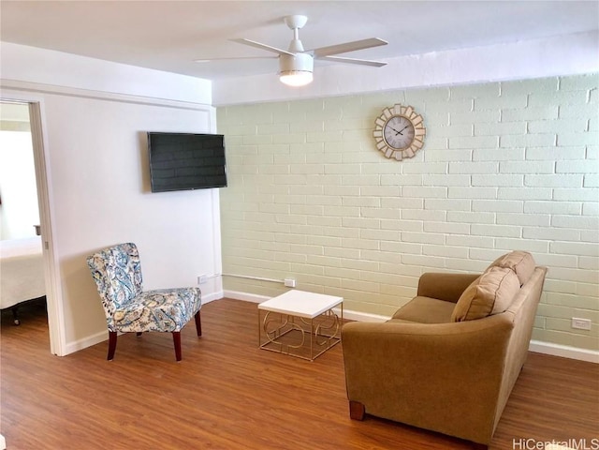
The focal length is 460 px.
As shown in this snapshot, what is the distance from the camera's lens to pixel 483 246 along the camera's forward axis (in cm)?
393

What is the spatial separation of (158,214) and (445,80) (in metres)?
2.97

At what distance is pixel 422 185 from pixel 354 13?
1800 mm

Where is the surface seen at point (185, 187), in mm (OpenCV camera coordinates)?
(-1167, -389, 4727)

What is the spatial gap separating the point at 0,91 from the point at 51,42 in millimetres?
511

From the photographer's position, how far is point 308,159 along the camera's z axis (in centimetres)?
471

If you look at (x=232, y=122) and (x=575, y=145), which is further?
(x=232, y=122)

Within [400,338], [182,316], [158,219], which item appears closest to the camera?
[400,338]

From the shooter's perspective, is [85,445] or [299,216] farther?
[299,216]

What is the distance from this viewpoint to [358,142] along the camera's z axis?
4.39m

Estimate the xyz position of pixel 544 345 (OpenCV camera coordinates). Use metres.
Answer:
(2.01, 0.99, 3.78)

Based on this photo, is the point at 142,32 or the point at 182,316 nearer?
the point at 142,32

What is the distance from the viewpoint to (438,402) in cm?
256

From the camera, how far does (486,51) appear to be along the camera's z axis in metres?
3.66

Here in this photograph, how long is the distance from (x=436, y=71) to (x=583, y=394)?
2.66m

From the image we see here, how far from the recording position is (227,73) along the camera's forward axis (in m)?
4.68

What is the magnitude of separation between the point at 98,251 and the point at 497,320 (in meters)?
3.16

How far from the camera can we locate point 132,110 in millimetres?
4297

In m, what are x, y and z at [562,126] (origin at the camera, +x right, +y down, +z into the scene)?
(2.02, -0.76, 3.54)

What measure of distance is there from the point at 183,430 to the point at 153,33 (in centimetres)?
259

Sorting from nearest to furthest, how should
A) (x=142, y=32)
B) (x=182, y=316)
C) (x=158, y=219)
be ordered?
(x=142, y=32)
(x=182, y=316)
(x=158, y=219)

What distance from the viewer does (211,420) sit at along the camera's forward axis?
2.90m

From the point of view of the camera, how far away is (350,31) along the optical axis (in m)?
3.16
